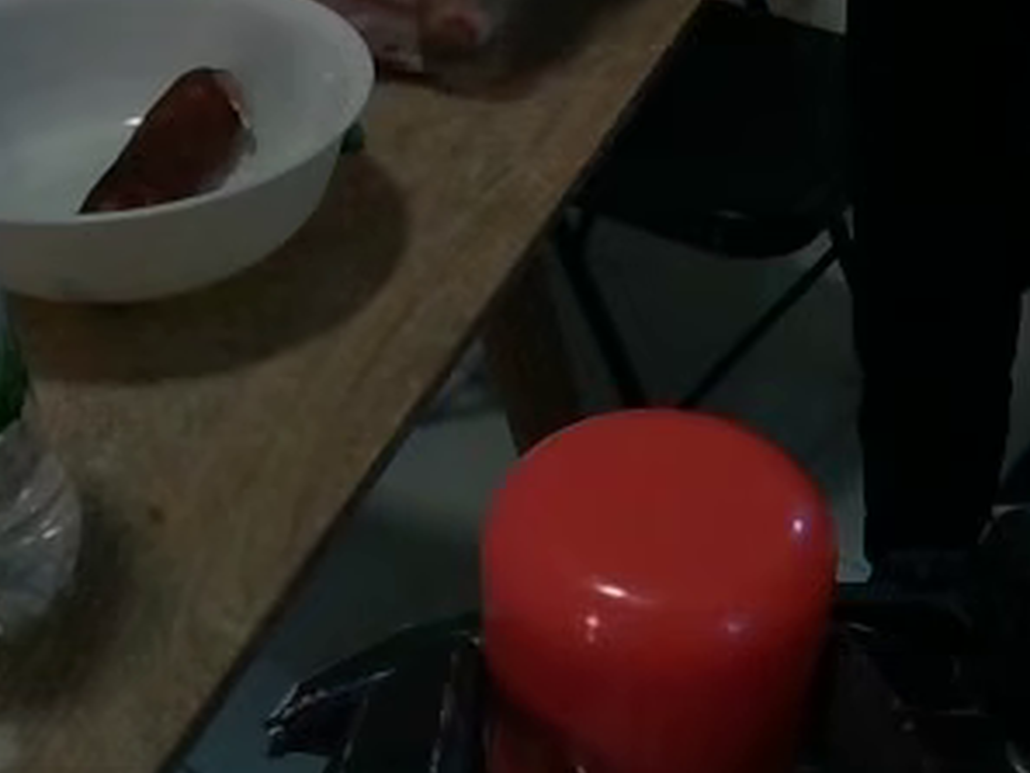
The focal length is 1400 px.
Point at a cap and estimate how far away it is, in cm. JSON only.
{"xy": [657, 611], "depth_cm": 9.8}
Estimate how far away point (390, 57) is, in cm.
52.5
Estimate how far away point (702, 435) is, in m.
0.112
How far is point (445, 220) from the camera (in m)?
0.468
